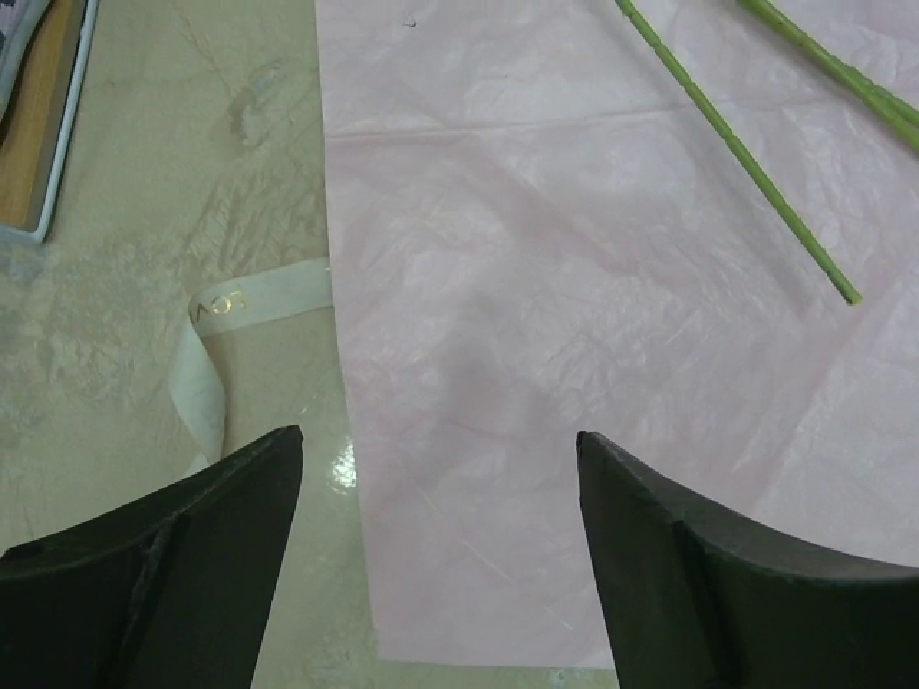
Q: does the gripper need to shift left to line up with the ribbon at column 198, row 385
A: yes
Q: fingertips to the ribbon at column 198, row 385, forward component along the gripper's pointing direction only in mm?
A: 87 mm
